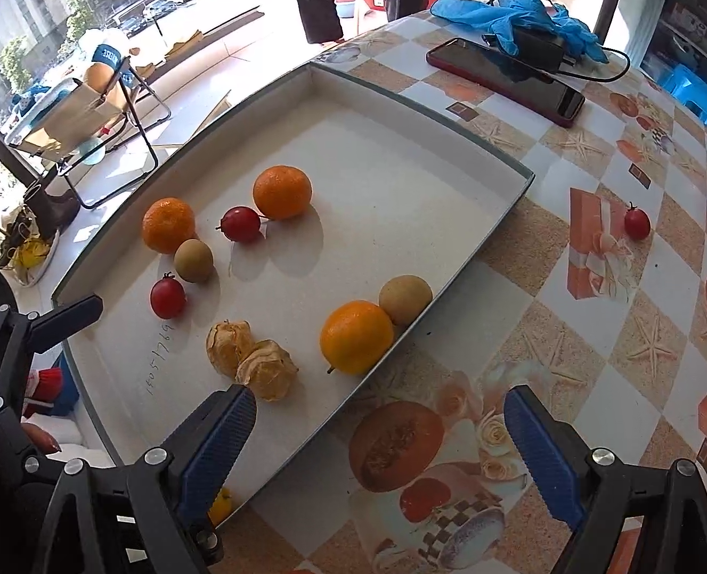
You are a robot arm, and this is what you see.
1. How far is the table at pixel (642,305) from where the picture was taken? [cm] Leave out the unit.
15.8
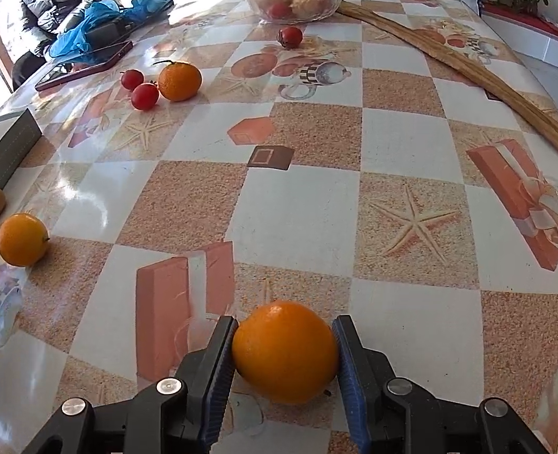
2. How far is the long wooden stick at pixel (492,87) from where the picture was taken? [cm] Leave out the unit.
20.7
